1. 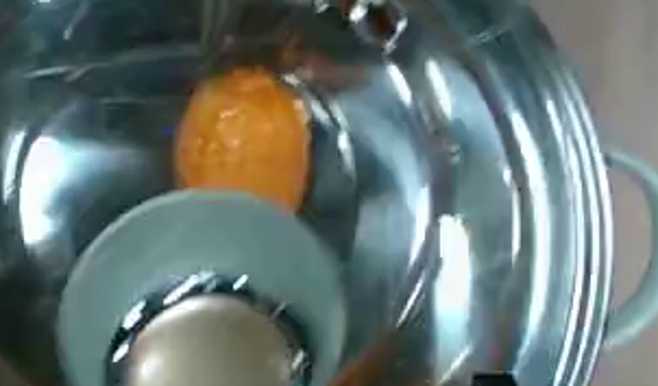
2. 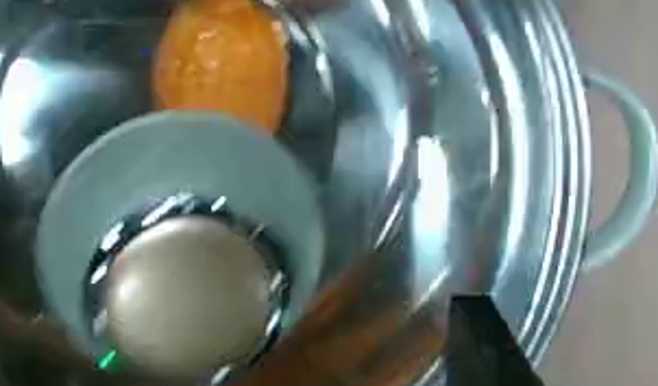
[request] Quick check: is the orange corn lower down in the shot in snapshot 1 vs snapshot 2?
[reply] yes
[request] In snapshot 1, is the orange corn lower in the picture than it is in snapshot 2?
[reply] yes
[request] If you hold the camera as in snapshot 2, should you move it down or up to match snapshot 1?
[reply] up
